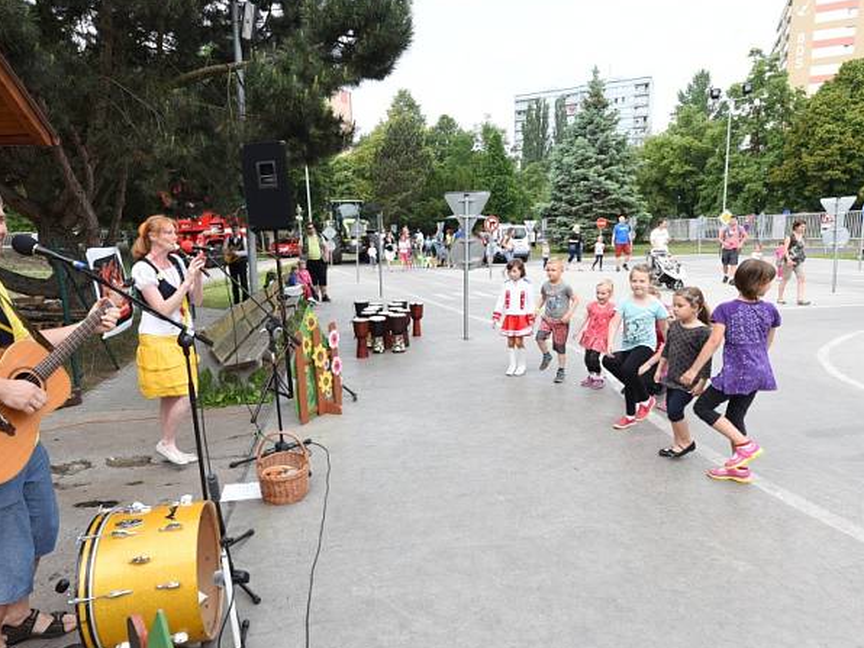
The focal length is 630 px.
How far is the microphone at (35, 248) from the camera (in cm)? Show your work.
Edges: (10, 246), (91, 269)
True span across the view ≈ 37.5 cm
Span in pixels = √((91 - 10)² + (269 - 246)²) = 84 px
Distance from the camera = focal length × true span / span in pixels = 630 × 37.5 / 84 = 281.2 cm
